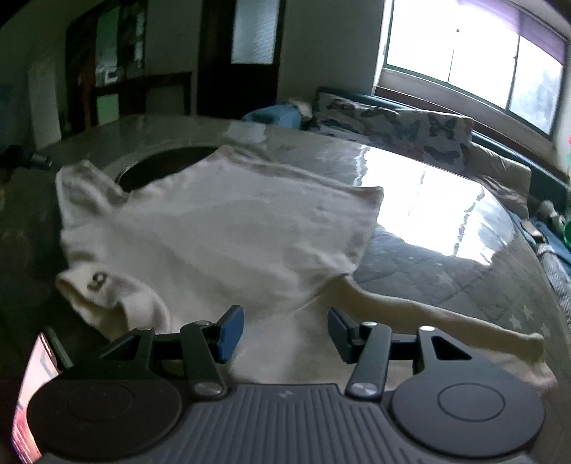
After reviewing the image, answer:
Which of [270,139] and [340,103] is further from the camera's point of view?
[340,103]

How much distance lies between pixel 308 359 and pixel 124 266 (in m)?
0.170

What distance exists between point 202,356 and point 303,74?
2.242m

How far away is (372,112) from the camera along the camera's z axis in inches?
62.12

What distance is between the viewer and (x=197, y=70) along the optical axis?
6.692 feet

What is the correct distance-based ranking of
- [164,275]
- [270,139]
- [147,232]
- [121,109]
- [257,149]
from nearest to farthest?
[164,275] < [147,232] < [257,149] < [270,139] < [121,109]

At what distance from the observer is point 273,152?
18.62 inches

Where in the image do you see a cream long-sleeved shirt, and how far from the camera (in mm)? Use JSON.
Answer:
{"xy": [232, 221], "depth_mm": 274}

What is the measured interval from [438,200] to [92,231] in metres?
0.500

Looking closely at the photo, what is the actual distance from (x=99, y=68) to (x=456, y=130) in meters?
5.254

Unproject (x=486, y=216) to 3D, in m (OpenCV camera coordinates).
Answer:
(0.374, -0.060, 0.388)

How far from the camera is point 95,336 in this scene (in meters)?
0.155

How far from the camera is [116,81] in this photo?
186.3 centimetres

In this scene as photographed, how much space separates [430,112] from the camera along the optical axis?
143.9cm

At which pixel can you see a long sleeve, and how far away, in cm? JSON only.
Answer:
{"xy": [428, 310], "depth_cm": 18.8}

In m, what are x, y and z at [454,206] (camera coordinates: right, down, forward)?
(0.292, -0.072, 0.391)

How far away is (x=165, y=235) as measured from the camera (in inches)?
9.58

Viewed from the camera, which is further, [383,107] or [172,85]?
[172,85]

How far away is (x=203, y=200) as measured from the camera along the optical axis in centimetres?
30.9

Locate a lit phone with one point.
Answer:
(32, 393)
